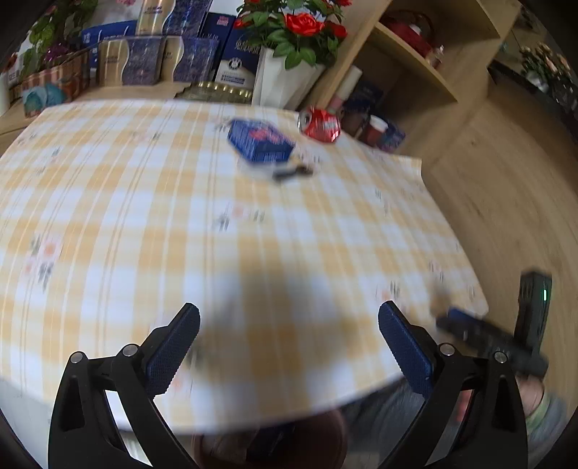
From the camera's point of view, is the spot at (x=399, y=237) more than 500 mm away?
no
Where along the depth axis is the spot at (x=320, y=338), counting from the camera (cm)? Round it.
Approximately 21 cm.
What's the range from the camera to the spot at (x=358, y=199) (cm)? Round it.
Maybe 40 cm.
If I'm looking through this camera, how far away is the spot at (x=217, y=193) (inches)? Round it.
About 11 in from the camera.
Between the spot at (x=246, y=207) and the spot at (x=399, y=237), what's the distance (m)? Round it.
Roughly 0.29 m in a straight line.
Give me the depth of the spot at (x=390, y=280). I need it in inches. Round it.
It's about 12 in away.
